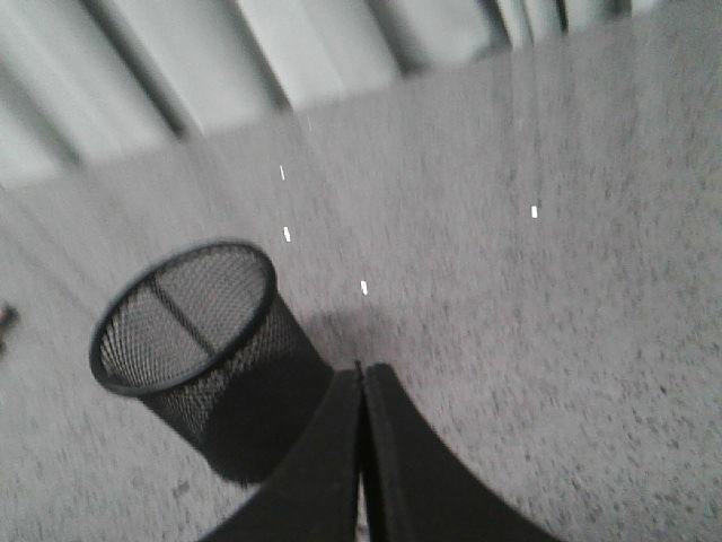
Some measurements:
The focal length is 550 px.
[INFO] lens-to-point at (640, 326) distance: 27.0 cm
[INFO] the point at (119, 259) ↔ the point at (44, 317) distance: 7.5 cm
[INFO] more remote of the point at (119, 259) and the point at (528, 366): the point at (119, 259)
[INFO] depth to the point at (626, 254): 30.5 cm
